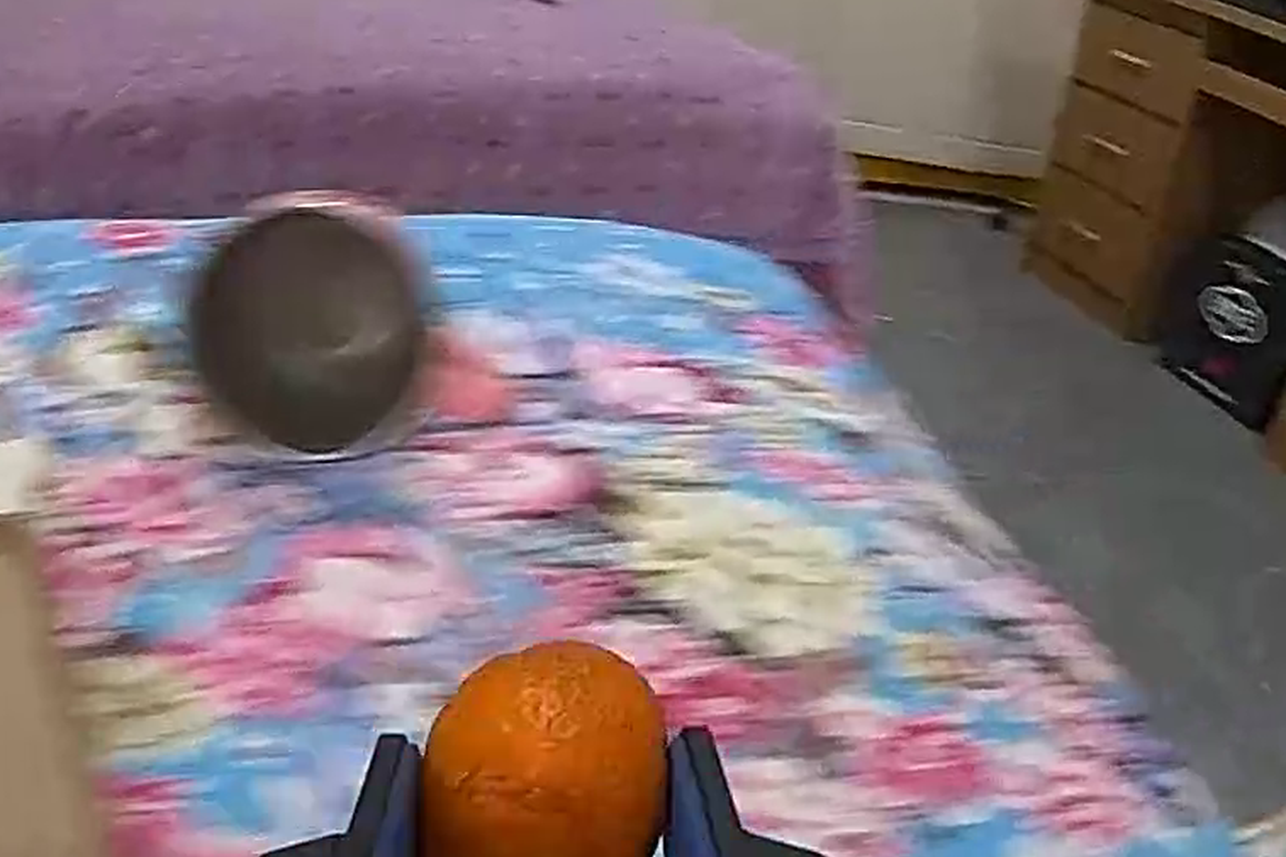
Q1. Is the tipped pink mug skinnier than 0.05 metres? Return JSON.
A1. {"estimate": false}

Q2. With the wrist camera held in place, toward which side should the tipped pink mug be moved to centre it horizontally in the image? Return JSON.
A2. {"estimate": "right"}

